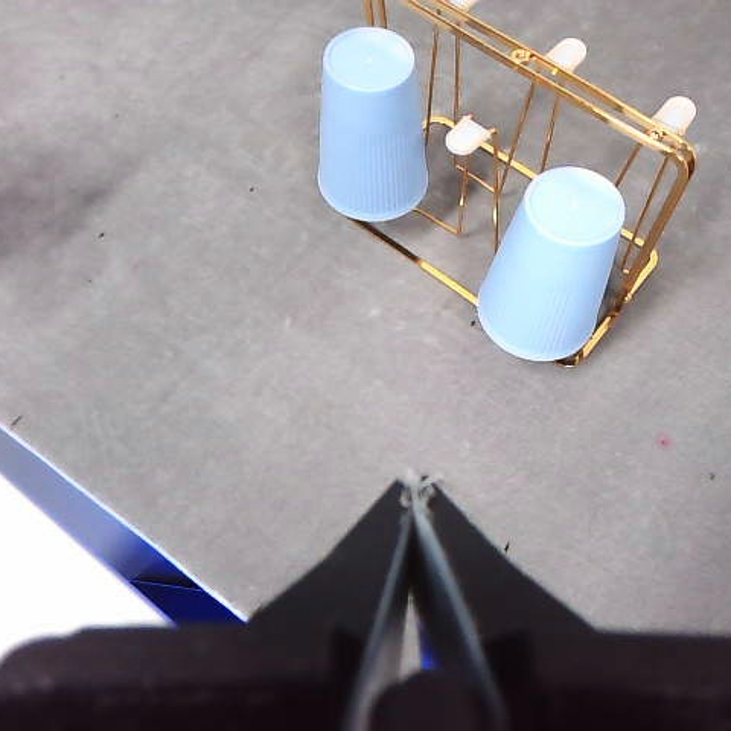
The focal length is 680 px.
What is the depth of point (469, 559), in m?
0.097
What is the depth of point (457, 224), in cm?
53.4
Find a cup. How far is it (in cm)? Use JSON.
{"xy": [372, 175], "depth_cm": 45.3}
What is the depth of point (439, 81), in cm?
60.7
